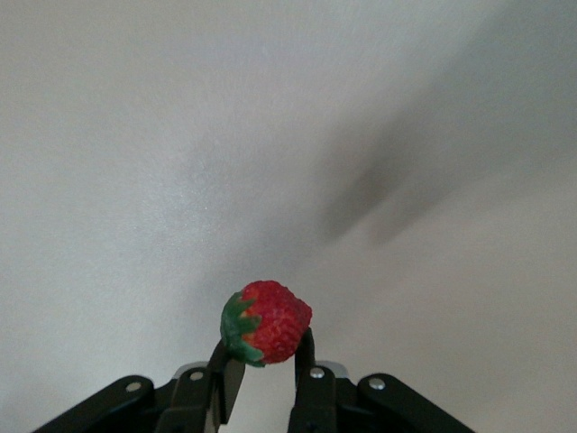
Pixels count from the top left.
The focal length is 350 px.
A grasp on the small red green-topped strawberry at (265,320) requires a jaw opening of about 0.03 m.
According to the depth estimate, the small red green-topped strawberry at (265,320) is 0.13 m from the camera.
